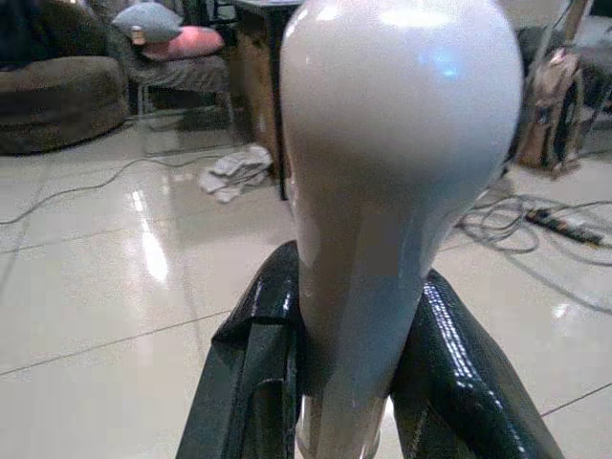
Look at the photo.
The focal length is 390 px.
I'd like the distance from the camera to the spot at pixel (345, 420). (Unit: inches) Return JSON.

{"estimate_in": 3.0}

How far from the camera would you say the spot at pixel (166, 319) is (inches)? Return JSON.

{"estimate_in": 39.7}

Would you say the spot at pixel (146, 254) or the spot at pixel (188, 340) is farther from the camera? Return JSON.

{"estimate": "spot at pixel (146, 254)"}

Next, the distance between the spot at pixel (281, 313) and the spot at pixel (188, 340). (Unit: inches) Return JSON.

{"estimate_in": 38.4}

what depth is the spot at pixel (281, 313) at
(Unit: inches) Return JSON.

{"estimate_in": 2.6}

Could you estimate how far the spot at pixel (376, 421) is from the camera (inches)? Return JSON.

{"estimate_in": 3.4}

